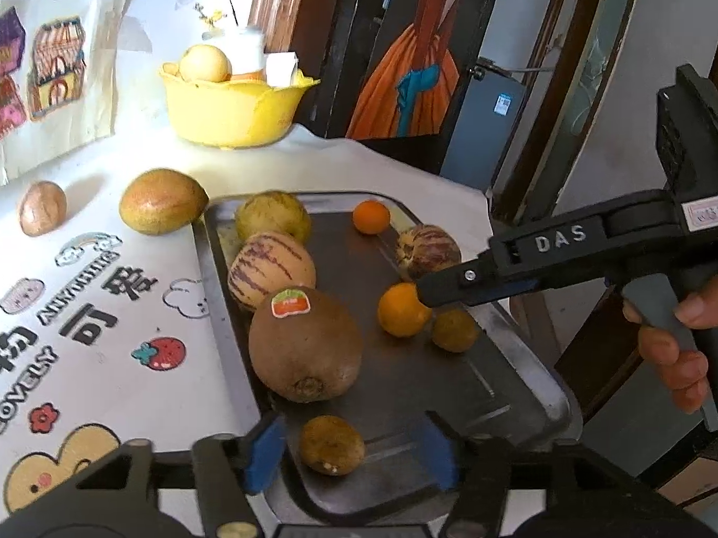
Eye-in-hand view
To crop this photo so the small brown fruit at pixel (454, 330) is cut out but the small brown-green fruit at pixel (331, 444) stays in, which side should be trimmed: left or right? right
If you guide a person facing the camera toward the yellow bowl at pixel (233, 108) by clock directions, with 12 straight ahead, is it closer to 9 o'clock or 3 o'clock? 3 o'clock
